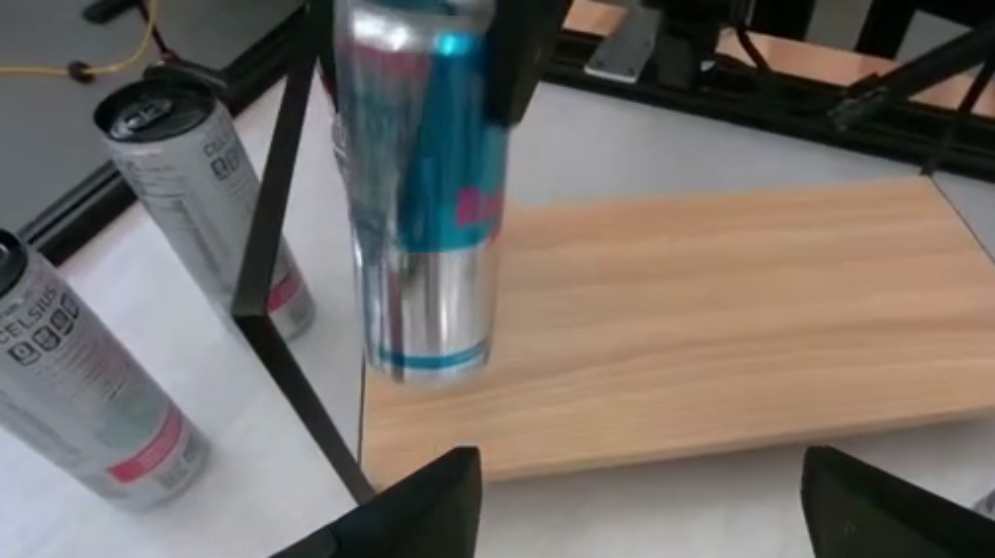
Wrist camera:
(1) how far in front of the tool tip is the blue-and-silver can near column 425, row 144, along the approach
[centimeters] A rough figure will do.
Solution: 10 cm
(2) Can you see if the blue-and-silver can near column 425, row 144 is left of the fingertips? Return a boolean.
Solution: True
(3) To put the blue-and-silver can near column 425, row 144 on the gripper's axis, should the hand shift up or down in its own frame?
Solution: Up
